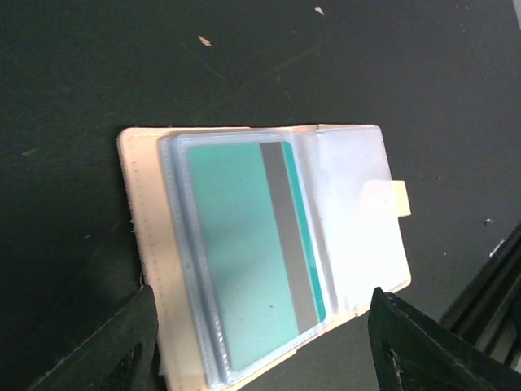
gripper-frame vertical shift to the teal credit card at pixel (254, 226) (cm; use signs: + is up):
+0.3
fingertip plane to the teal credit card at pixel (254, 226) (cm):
4.3
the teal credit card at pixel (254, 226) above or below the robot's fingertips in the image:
above
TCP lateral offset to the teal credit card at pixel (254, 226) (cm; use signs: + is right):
-0.4
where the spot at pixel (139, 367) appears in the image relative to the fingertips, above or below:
below
